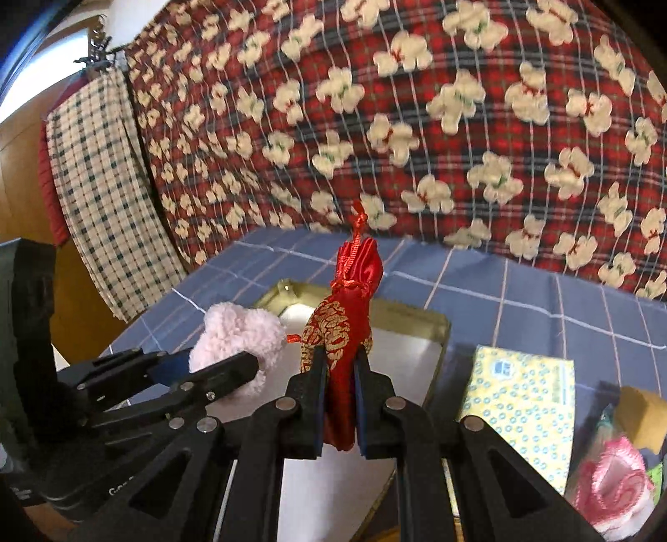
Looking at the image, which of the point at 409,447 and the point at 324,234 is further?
the point at 324,234

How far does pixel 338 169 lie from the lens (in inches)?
14.65

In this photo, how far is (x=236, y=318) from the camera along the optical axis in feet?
0.501

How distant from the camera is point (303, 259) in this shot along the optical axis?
431 millimetres

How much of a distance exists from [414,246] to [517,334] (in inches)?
8.44

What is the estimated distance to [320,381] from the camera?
0.091 metres

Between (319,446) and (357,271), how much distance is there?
0.099 metres

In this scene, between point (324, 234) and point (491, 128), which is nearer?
point (491, 128)

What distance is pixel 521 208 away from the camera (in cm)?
26.6

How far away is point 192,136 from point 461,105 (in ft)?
1.986

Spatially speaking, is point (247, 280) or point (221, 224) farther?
point (221, 224)

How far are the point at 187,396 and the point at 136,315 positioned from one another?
3.474 ft

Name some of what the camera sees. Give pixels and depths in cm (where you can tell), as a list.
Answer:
- toy (237, 346): 14.1 cm
- pouch (348, 329): 11.4 cm
- blue checked cloth (520, 292): 26.9 cm
- yellow patterned packet (520, 392): 12.9 cm
- tan sponge-like block (642, 412)

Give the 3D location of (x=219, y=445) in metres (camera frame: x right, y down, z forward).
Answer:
(-0.035, 0.047, 0.060)

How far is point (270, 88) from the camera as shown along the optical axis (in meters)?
0.317

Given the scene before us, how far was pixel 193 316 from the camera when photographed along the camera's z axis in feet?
1.180

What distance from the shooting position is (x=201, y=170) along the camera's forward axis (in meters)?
0.603

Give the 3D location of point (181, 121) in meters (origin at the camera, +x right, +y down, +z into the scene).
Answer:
(-0.386, -0.415, 0.453)
